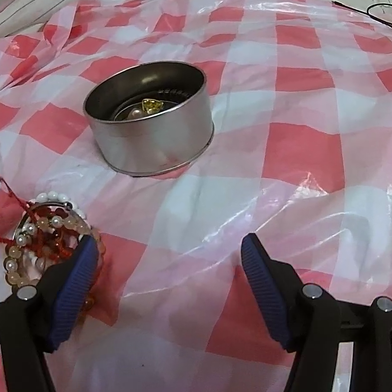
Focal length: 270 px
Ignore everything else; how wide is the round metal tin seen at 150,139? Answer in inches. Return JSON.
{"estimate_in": 3.5}
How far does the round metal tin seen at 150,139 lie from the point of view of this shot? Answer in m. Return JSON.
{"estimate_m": 0.174}
